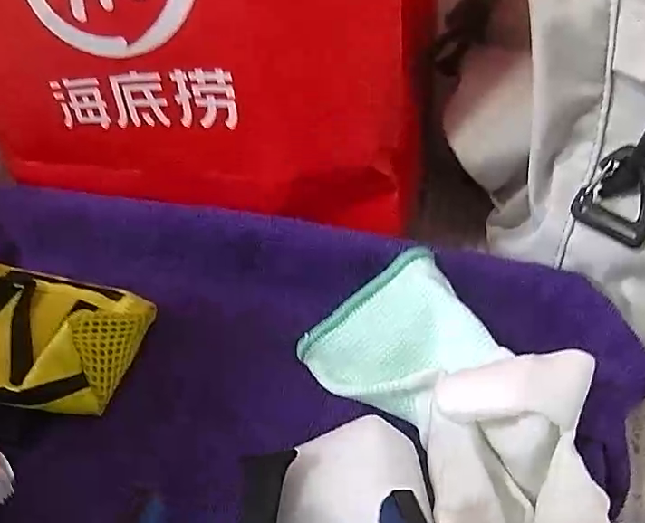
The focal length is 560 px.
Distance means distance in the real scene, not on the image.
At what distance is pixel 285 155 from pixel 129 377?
116 mm

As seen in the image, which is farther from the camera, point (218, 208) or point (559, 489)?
point (218, 208)

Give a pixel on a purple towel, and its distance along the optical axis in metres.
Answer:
(206, 323), 0.242 metres

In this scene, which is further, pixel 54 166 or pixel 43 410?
pixel 54 166

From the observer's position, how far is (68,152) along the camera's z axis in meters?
0.265

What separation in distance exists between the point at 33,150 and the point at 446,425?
250 mm

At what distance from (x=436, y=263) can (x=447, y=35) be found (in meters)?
0.117

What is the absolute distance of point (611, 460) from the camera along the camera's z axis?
6.28 inches

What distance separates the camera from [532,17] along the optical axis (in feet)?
0.618

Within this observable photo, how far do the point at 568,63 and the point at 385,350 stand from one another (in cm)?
13.3

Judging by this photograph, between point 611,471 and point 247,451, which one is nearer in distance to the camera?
point 611,471

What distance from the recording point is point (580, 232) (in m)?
0.210

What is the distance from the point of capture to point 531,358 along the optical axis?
0.155 metres

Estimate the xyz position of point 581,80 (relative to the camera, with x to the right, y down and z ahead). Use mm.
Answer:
(100, -74, 194)

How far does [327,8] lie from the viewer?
0.616 ft

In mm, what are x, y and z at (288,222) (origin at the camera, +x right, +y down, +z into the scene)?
(-15, -17, 245)

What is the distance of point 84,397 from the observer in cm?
20.5

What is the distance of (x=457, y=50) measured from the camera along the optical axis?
257mm

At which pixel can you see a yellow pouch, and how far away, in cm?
[33, 323], 22.2 cm
